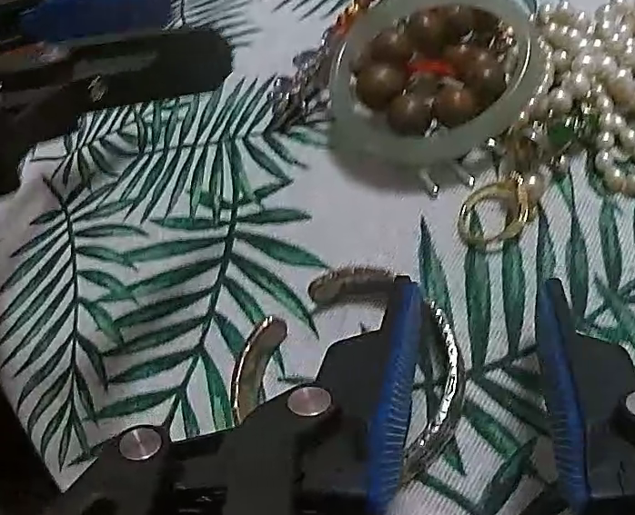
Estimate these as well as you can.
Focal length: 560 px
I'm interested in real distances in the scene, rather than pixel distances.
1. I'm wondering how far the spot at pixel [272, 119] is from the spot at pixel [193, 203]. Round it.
~2 inches
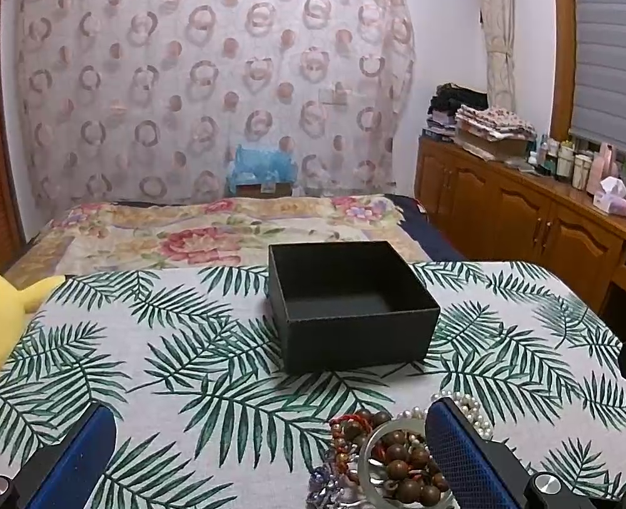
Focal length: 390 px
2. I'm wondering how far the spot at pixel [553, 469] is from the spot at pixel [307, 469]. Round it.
~8 inches
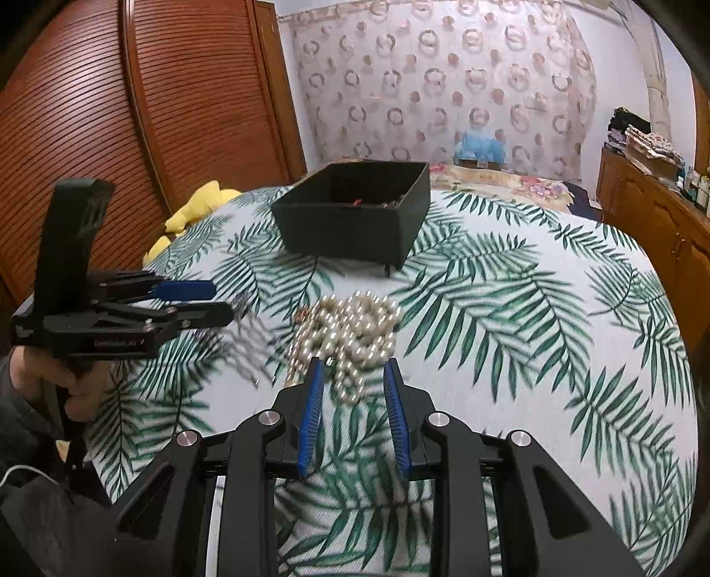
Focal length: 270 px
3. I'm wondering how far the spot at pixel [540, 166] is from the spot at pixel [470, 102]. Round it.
~27 inches
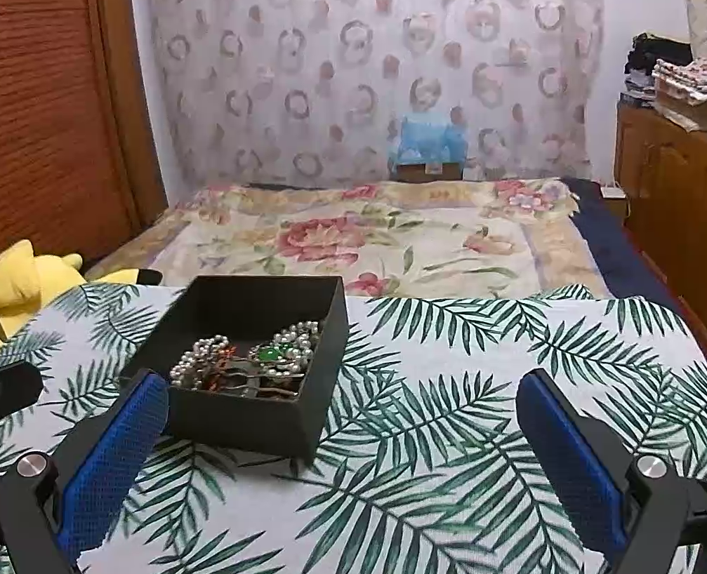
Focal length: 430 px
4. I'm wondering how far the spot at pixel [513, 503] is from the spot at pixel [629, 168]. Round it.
~81 inches
